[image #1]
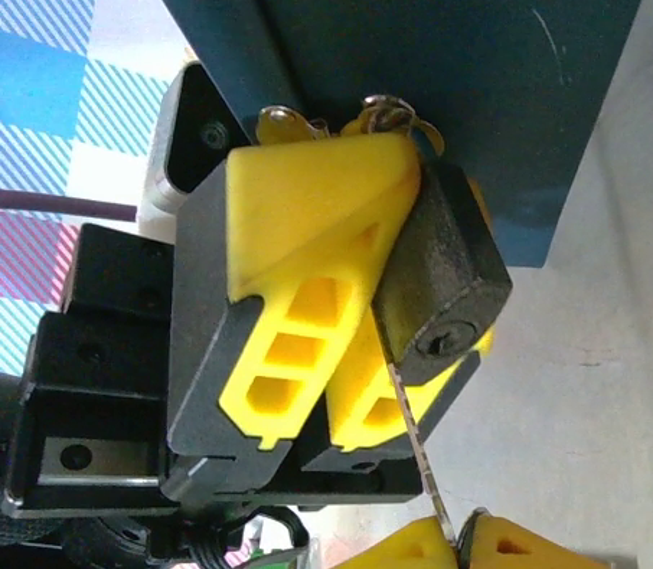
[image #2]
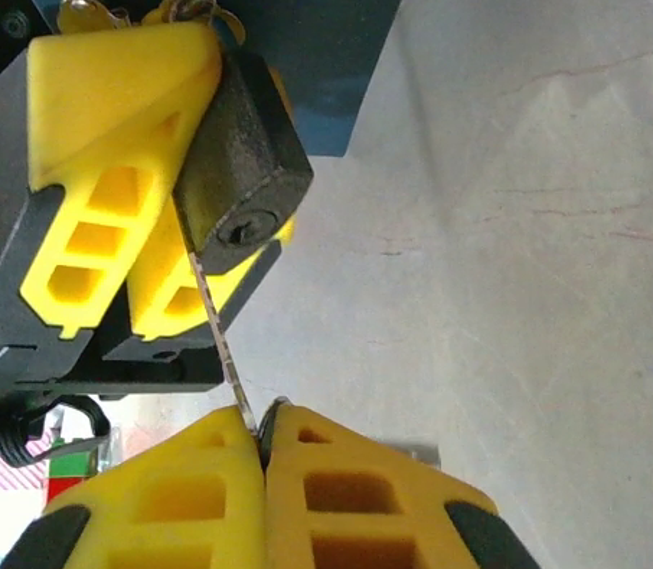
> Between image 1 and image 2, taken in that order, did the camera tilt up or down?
Down.
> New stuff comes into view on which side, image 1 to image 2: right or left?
Right.
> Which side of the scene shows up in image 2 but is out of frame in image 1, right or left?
Right.
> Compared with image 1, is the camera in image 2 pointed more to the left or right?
Right.
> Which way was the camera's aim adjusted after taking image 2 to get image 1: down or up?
Up.
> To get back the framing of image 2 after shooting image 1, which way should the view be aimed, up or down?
Down.
